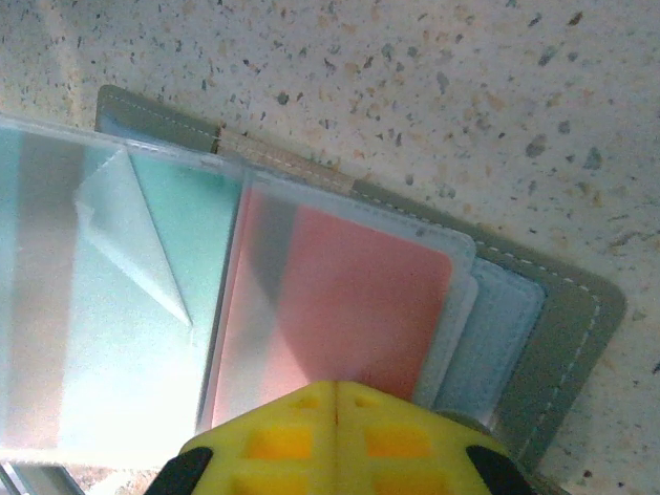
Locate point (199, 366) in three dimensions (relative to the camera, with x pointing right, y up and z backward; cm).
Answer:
(-3.3, -3.1, -10.5)

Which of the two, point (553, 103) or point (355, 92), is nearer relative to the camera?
point (553, 103)

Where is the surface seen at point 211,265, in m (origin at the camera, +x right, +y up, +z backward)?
(-0.029, -0.005, -0.101)

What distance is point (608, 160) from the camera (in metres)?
0.071

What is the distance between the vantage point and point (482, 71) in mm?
81

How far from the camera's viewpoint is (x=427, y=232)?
8.0 cm

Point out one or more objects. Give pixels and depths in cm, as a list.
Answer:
- card holder (567,330): 7.5 cm

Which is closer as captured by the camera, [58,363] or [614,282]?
[614,282]

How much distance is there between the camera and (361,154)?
0.097 m

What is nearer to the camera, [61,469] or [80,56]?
[80,56]

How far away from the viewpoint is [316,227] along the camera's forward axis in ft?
0.296

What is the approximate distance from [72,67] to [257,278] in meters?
0.130

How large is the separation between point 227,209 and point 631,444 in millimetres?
94

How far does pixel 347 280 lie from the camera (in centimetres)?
8.8

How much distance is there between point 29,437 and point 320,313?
80 mm

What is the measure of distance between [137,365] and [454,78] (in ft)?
0.327

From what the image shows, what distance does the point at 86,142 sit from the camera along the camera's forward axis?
0.091 metres

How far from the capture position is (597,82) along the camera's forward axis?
0.234 feet
